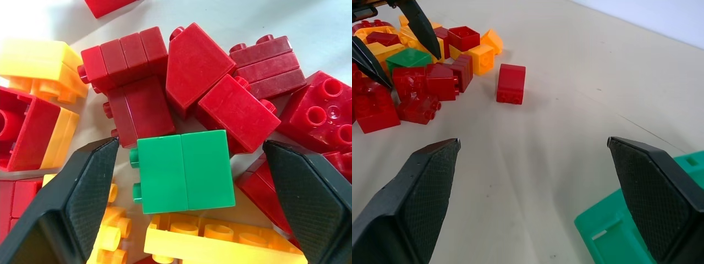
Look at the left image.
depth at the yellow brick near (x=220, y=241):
8.5 cm.
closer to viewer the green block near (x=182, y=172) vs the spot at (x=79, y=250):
The spot at (x=79, y=250).
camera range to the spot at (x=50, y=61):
9.8 cm.
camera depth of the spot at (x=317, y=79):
9.7 cm.
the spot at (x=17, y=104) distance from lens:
9.4 cm.
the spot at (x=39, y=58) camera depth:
9.8 cm.
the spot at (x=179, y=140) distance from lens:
8.8 cm.
